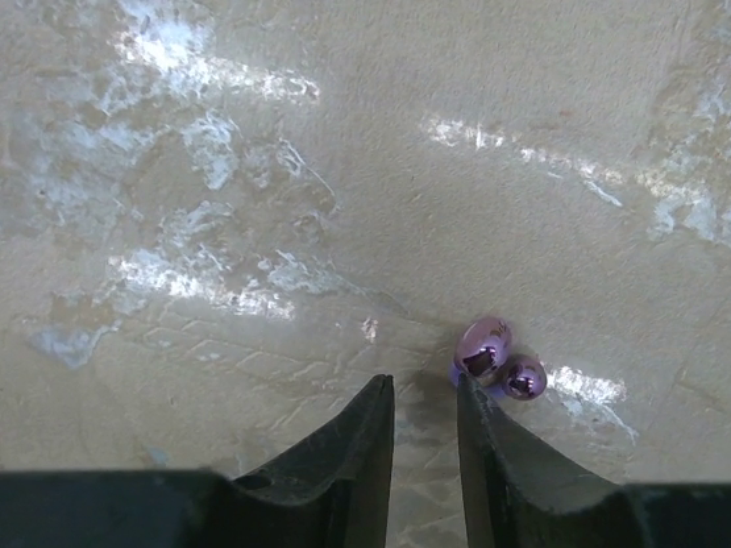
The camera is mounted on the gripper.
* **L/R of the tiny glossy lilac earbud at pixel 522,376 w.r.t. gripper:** right
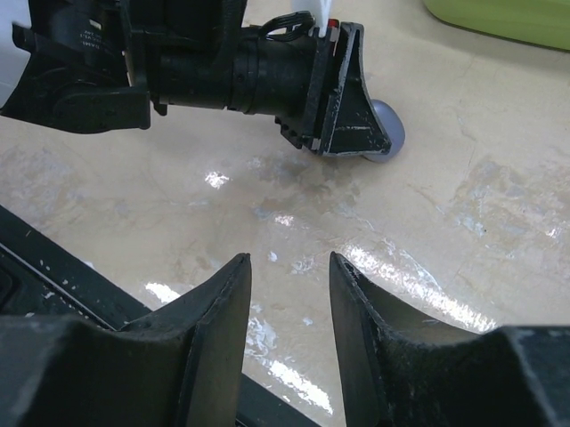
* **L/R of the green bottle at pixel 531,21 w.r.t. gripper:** right
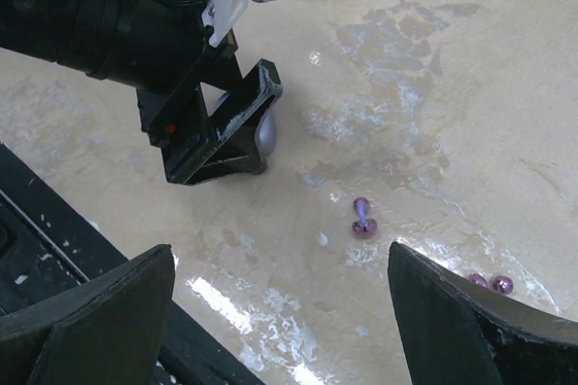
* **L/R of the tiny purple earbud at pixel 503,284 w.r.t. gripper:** right
